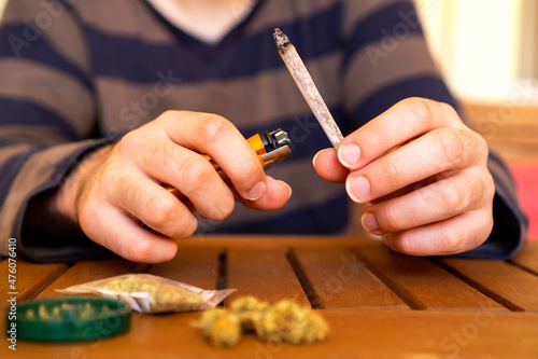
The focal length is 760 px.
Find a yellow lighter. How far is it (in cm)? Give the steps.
Position in the image: (263, 149)
Edge pixels: (170, 191), (288, 138)
Span in pixels = √((288 - 170)² + (191 - 138)²) = 129 px
Physical span ≈ 7.7 cm
Distance = focal length · physical span / span in pixels = 760 · 7.7 / 129 = 45.4 cm
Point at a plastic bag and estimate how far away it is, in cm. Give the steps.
Position in the image: (152, 293)
Edge pixels: (61, 289), (234, 291)
Span in pixels = √((234 - 61)² + (291 - 289)²) = 173 px
Physical span ≈ 8.8 cm
Distance = focal length · physical span / span in pixels = 760 · 8.8 / 173 = 38.7 cm
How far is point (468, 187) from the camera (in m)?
0.471
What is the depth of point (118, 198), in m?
0.448
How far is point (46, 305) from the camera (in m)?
0.357
